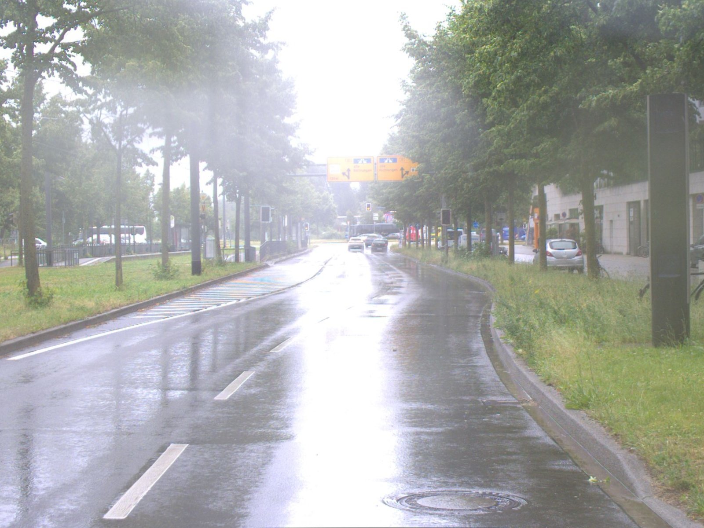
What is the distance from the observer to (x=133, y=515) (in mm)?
8168

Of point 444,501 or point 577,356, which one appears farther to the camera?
point 577,356

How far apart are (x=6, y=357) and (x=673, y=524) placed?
37.0ft

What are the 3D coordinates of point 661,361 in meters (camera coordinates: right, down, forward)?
(3.13, 0.97, 15.17)

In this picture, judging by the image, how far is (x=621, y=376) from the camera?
1394cm

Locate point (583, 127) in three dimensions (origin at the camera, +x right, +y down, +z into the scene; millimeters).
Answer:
(6121, -3579, 39768)

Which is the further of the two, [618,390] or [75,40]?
[75,40]

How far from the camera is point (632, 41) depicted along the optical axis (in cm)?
2589

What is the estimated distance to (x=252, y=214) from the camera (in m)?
77.9

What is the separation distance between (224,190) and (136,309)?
4600cm

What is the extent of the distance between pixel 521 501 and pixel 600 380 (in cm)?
513

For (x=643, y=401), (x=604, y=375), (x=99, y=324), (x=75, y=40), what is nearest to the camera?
(x=643, y=401)

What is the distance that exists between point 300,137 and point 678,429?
59.0 metres

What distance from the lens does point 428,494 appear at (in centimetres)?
880

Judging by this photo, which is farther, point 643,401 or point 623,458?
point 643,401

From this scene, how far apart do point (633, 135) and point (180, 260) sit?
16854 millimetres

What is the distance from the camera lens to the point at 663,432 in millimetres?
10136

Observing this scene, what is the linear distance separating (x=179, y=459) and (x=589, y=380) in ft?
15.7

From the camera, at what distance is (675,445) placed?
9.56m

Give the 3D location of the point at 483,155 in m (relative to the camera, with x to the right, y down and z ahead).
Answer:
(6.00, -4.90, 68.77)

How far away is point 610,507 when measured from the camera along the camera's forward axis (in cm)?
851

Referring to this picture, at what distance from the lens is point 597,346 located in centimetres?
1723

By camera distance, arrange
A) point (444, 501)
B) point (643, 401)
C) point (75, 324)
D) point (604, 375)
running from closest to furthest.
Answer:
point (444, 501)
point (643, 401)
point (604, 375)
point (75, 324)
